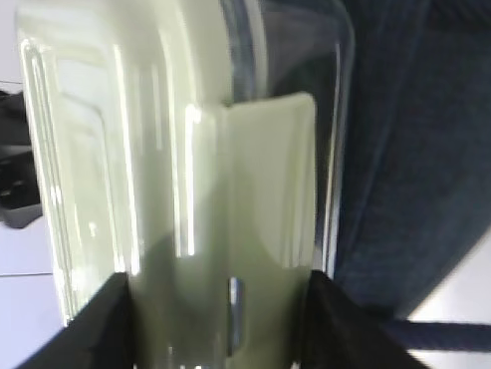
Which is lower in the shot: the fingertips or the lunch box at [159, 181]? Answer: The fingertips are lower in the shot.
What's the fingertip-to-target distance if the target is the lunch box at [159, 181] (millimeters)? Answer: Distance is 42 millimeters.
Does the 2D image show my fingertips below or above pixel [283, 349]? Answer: In the 2D image, the fingertips are above pixel [283, 349].
